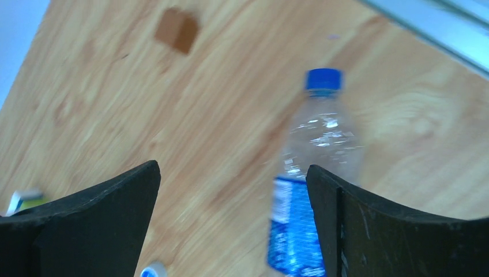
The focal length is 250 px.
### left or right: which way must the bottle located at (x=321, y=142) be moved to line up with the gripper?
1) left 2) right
1)

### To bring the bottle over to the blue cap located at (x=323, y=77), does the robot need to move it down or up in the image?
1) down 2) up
2)

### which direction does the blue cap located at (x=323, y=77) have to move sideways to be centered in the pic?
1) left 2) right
1)

